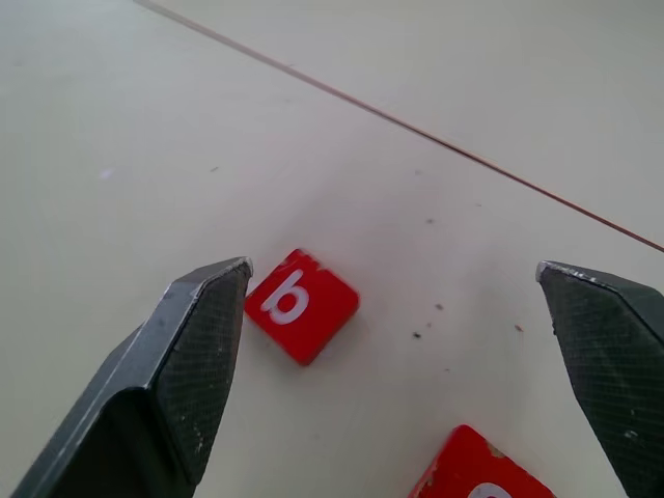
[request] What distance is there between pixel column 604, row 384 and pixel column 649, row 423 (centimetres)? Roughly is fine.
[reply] Approx. 1 centimetre
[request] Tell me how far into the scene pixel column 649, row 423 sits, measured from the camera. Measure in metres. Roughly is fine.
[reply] Approx. 0.06 metres
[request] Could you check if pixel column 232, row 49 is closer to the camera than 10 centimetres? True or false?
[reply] False
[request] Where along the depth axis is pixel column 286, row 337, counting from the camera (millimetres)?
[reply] Approx. 129 millimetres
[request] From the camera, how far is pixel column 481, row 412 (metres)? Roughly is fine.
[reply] Approx. 0.12 metres
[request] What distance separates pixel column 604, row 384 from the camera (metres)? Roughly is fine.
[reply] Approx. 0.08 metres
